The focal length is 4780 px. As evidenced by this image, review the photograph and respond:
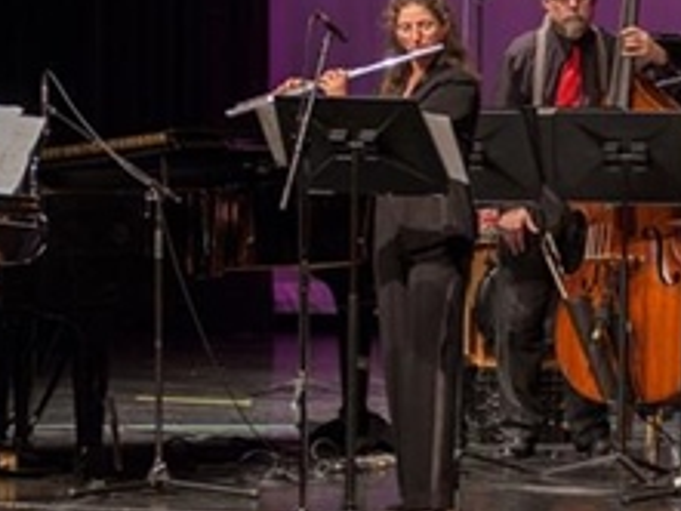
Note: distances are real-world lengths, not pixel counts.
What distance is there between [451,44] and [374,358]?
30.2 feet

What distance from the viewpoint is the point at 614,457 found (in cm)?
1715

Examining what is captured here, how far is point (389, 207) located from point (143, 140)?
1526 millimetres

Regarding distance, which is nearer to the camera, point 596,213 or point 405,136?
point 405,136

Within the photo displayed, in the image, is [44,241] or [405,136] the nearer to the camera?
[405,136]

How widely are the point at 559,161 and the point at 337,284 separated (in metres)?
2.86

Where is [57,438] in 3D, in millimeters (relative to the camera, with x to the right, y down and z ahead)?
(-1075, 696, 18166)

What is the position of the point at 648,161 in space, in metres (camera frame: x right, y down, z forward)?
(0.97, -0.30, 15.03)

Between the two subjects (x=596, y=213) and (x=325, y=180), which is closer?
(x=325, y=180)

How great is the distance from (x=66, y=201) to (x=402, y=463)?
5.62 ft

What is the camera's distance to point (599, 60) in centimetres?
1751

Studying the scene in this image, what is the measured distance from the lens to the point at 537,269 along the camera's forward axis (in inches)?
707

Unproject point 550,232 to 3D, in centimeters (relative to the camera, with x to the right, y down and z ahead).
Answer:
(72, -8, 1640)

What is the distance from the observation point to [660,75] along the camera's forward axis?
19011mm

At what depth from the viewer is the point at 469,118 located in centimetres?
1412

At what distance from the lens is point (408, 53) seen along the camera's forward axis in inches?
559

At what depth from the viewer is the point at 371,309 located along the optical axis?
18786 mm

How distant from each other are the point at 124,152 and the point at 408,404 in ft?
5.63

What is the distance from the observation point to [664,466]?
17.3 m

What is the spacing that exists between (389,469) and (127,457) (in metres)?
0.95

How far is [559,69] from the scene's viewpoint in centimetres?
1757
